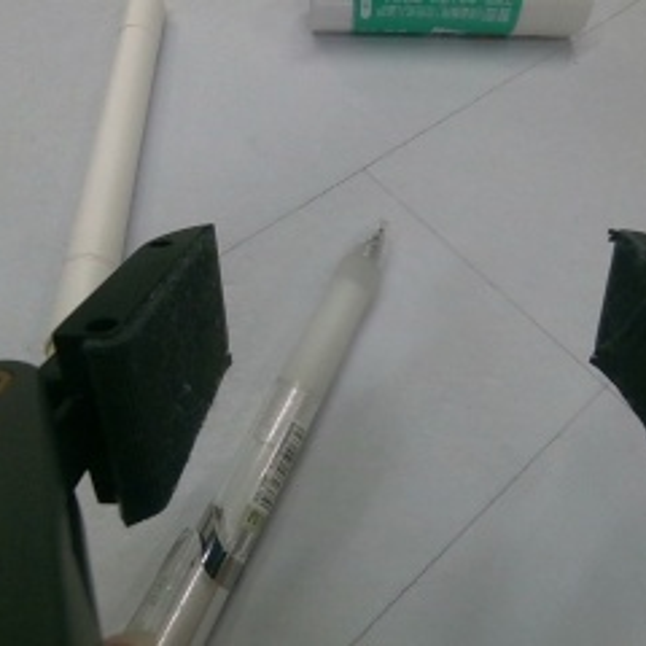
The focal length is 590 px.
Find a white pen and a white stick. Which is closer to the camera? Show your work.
White pen: at (178, 612), depth ≈ 11.1 cm
White stick: at (95, 254), depth ≈ 14.4 cm
Compare the depths: 11.1 < 14.4
Closer to the camera: white pen
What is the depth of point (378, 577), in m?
0.12
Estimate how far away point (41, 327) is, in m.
0.14
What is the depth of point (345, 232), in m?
0.17
